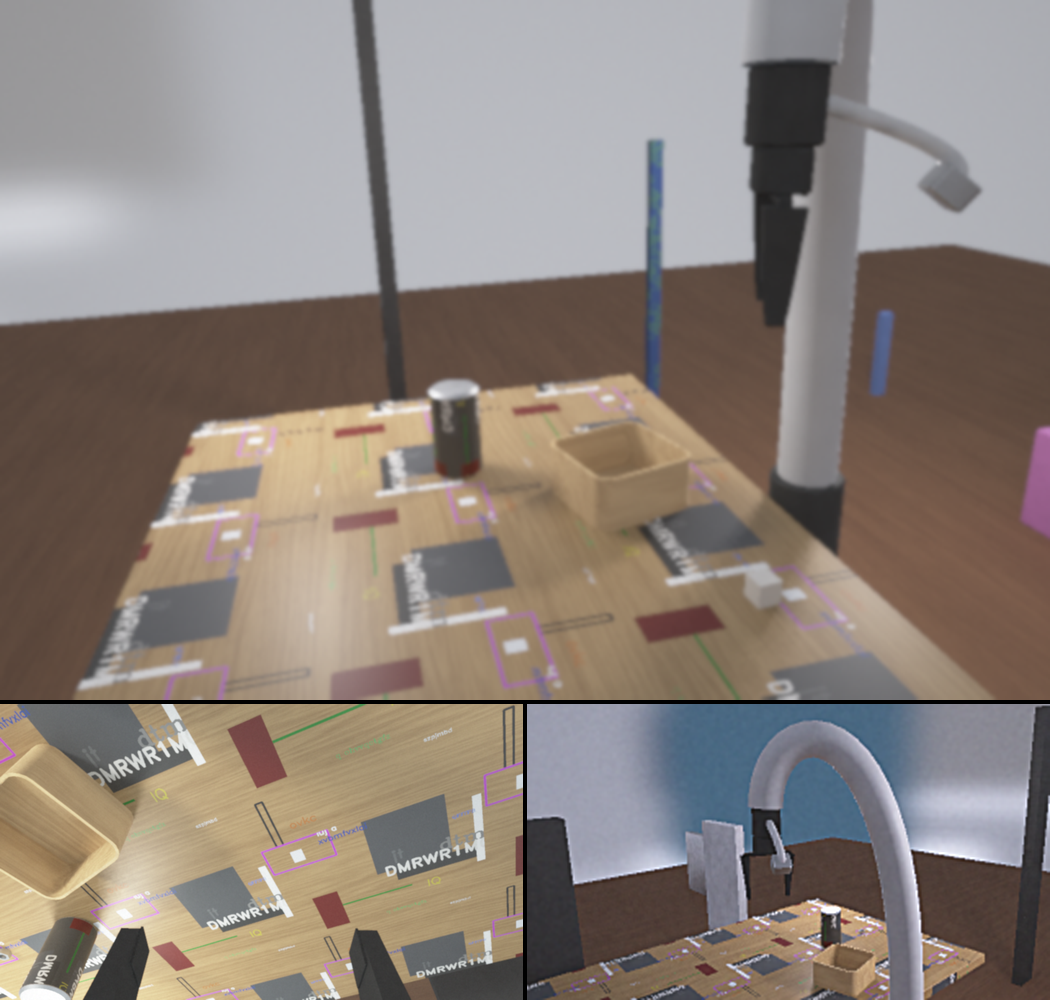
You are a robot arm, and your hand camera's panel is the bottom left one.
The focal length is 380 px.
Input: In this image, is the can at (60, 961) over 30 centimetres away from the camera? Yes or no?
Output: yes
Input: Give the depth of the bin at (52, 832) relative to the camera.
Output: 47.6 centimetres
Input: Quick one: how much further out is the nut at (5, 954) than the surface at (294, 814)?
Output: 15.2 centimetres
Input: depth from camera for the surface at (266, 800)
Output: 45.5 centimetres
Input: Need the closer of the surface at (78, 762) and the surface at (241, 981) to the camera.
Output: the surface at (78, 762)
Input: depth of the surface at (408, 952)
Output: 65.7 centimetres
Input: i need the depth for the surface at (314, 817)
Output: 47.3 centimetres
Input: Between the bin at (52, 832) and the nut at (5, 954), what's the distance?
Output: 29.0 centimetres
